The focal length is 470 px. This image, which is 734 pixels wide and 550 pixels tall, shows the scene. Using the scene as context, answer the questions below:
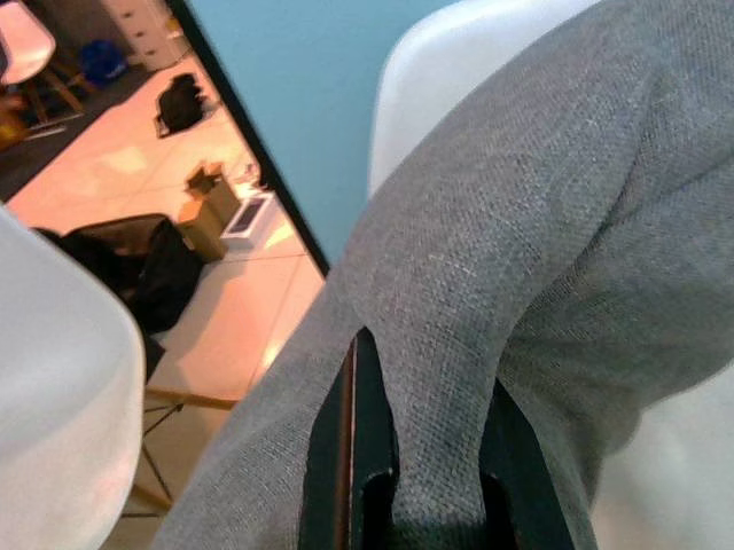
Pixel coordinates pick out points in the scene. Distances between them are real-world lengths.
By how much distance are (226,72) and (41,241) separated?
48.2 cm

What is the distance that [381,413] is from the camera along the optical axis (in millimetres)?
70

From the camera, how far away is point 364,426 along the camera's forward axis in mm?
69

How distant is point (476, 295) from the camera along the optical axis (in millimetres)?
74

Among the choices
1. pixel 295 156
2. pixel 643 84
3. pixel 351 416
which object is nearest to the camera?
pixel 351 416

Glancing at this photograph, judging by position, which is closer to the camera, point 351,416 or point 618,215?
point 351,416

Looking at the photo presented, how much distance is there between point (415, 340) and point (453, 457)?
0.70 inches

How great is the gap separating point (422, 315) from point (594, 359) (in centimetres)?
7.0

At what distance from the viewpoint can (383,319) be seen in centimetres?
7.8

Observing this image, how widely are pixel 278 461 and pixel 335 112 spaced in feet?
1.30

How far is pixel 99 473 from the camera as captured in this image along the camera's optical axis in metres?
0.60

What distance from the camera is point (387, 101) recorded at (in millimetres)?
377

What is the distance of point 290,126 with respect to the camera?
476 mm

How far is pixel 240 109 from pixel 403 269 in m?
0.43

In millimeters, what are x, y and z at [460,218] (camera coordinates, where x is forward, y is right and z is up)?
(80, 16, 8)

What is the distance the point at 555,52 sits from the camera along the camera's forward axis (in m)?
0.10

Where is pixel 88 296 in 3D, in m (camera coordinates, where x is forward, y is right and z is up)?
(0.715, -0.432, -0.045)

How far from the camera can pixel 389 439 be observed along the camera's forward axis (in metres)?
0.07

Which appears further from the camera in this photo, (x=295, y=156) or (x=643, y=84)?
(x=295, y=156)

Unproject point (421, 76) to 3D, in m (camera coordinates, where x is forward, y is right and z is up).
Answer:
(0.365, 0.042, 0.150)

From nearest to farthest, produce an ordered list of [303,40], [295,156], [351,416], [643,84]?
[351,416] → [643,84] → [303,40] → [295,156]

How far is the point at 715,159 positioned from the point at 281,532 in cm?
12.4

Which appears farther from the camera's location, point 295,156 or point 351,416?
point 295,156
